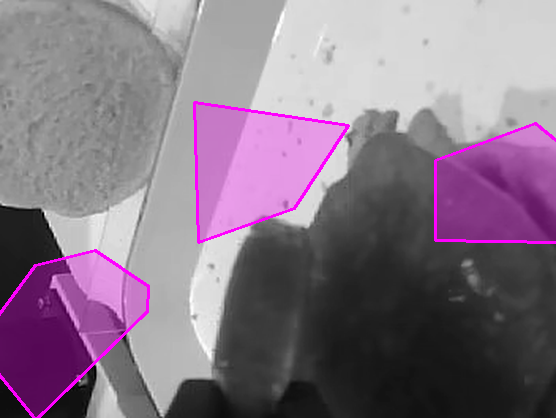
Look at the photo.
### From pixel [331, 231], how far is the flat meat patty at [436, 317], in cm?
3.1

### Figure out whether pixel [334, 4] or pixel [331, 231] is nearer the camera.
pixel [331, 231]

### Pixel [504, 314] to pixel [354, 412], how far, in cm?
3.8

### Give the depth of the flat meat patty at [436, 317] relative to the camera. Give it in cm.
14.1

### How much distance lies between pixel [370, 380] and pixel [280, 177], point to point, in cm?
10.4

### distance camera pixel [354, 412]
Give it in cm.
15.4

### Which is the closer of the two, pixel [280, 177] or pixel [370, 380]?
pixel [370, 380]

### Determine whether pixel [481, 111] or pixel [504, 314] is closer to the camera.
pixel [504, 314]

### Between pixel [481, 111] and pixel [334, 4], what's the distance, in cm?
6.2

